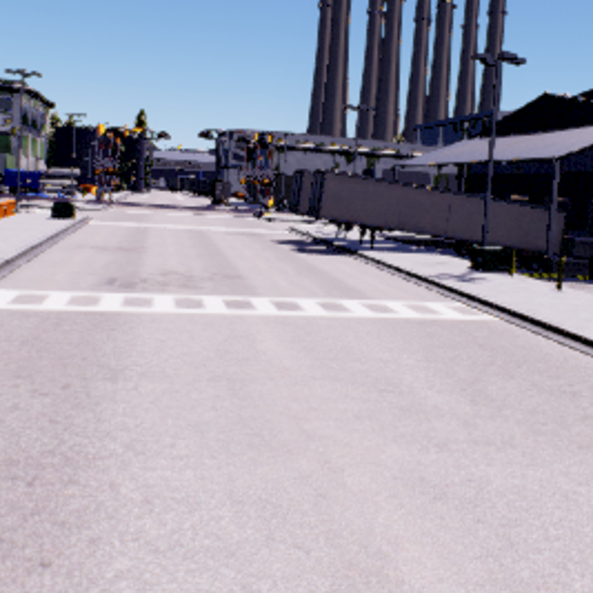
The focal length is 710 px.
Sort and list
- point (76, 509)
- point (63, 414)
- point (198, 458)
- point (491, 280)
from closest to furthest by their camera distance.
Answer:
point (76, 509)
point (198, 458)
point (63, 414)
point (491, 280)

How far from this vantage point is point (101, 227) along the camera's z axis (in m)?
46.8

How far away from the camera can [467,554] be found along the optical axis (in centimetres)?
717

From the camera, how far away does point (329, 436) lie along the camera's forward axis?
33.7 feet

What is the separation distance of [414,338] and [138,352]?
6.62 meters

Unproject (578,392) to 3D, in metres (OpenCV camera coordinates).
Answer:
(5.34, 1.76, 13.31)

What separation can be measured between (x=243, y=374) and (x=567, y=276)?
78.3 feet

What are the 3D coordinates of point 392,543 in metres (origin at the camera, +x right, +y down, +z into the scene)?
(0.98, 2.43, 7.33)

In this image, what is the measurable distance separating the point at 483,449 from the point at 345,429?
1.97 m

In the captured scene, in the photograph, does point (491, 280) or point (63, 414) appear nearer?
point (63, 414)

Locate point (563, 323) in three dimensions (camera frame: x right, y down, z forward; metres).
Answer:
(7.33, 0.68, 19.19)

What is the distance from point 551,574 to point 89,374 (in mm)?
8494

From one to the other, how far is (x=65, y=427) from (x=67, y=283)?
13.5 m

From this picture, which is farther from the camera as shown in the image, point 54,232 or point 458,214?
point 458,214

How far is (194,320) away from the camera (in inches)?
706

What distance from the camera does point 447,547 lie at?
7286mm

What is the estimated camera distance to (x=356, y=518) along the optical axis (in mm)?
7818

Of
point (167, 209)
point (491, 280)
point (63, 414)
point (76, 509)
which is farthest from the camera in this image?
point (167, 209)

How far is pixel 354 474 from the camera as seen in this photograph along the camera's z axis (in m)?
8.99

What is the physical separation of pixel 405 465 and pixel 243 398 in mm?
3390

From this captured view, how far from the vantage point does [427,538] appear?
24.4 ft

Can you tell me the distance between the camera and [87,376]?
41.4 feet

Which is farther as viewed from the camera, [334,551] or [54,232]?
[54,232]
